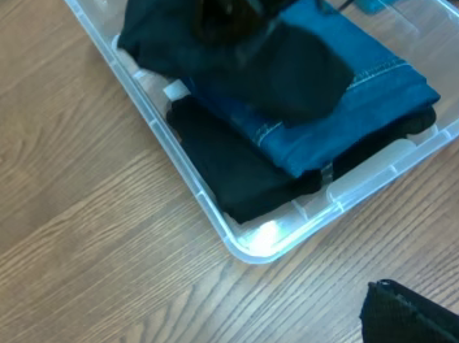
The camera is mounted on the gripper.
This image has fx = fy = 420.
(1) Is the jeans at column 390, row 92 left or right of the gripper, and by how much? [mm]
Solution: right 203
(2) In this picture, the black garment at column 280, row 72 is left of the gripper or right?
Solution: right
(3) If the gripper moves 500 millimeters in the direction it points, is it still short of the jeans at column 390, row 92, or not?
Solution: No.
